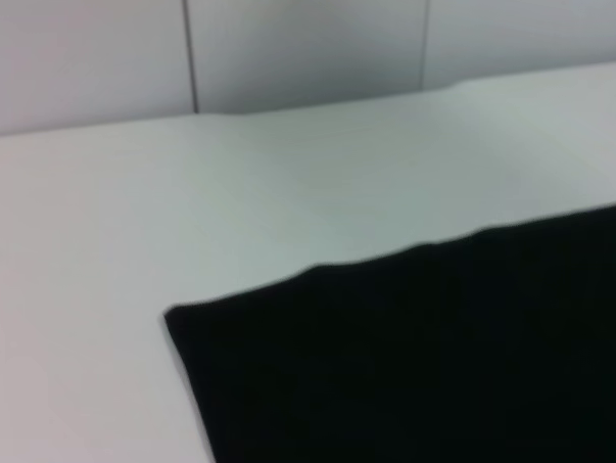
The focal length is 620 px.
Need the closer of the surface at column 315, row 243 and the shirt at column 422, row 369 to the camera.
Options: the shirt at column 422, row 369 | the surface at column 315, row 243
the shirt at column 422, row 369
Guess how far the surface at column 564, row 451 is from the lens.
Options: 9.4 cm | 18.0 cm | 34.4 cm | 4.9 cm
34.4 cm
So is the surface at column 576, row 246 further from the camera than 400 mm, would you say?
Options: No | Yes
Yes
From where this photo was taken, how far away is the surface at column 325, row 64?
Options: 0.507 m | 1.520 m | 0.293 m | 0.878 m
0.878 m
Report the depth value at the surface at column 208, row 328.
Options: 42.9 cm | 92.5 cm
42.9 cm
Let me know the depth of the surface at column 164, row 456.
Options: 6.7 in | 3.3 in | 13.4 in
13.4 in
